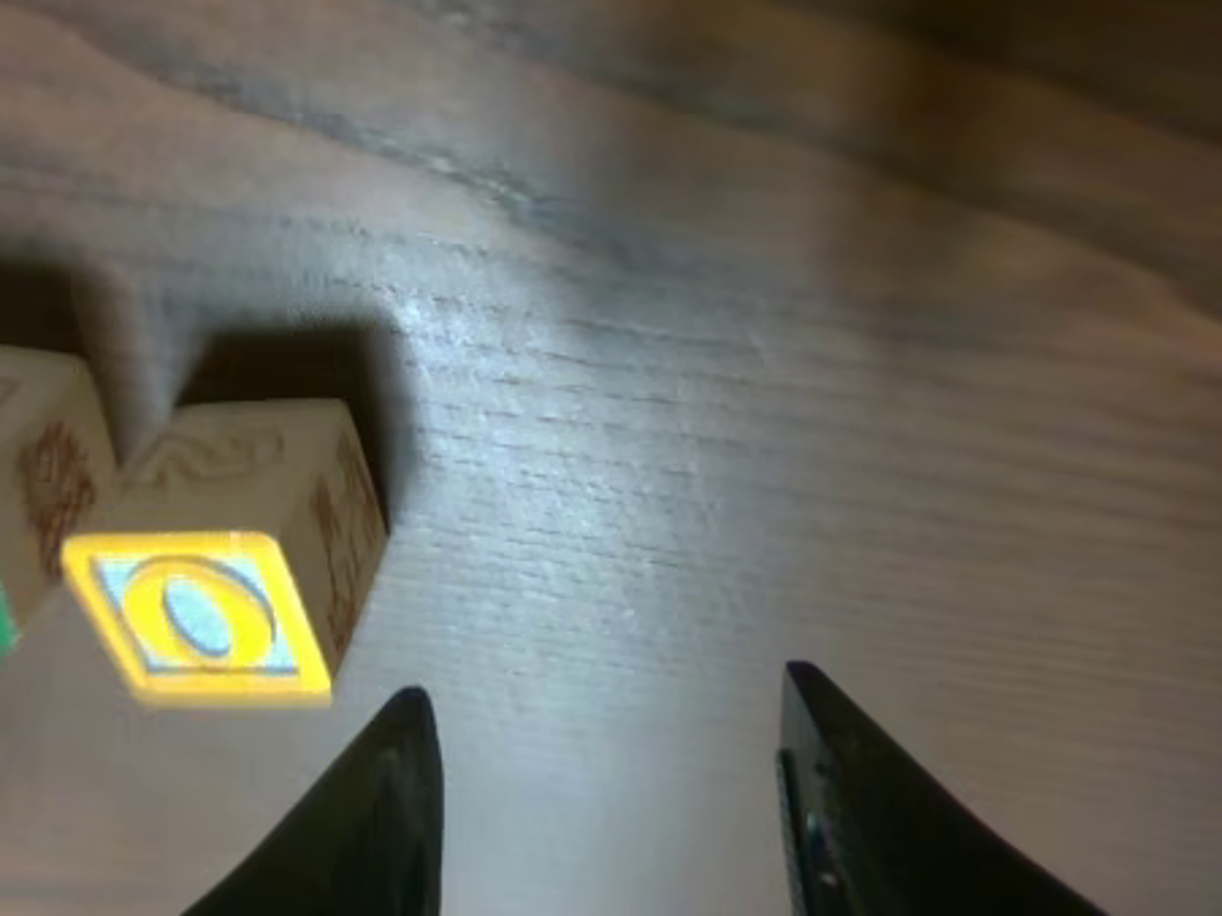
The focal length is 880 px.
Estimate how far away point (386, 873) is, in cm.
7.2
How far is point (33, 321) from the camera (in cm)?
12.5
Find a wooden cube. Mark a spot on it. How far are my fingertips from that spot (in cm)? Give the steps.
Where the fingertips would meet: at (580, 747), depth ~ 9.5 cm
Wooden cube: at (226, 551), depth ~ 10.5 cm
Forward = object depth - fingertip depth = 10.5 - 9.5 = 1.0 cm
Right of the fingertips ~ -4.2 cm
Down from the fingertips ~ -2.0 cm
Straight-line distance = sqrt(forward**2 + right**2 + down**2) = sqrt(1.0**2 + (-4.2)**2 + (-2.0)**2) = 4.8 cm
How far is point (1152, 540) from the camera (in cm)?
13.1
